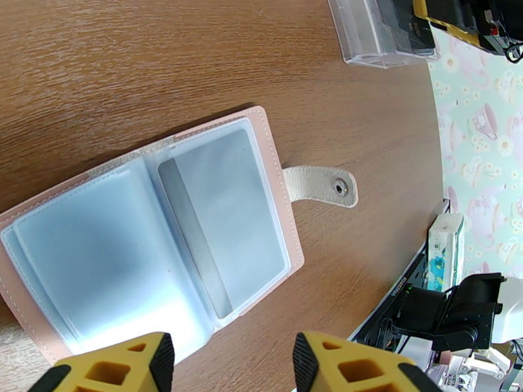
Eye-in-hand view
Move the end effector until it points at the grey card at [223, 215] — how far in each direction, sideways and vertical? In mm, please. 9 millimeters left, 4 millimeters up.
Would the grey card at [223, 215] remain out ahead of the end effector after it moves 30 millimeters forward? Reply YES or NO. YES.
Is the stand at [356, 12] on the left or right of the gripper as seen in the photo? Right.
